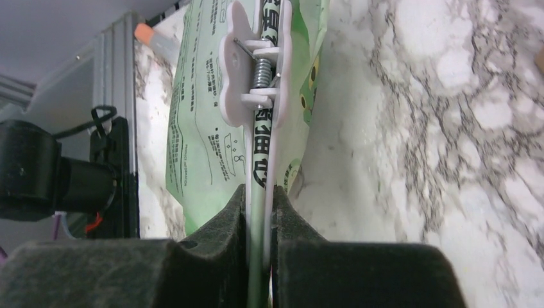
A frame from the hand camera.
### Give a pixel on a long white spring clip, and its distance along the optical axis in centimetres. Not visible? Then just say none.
<253, 71>, 11 cm

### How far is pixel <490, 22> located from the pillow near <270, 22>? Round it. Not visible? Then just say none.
none

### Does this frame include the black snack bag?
Nope.

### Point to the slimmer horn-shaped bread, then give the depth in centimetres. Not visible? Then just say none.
none

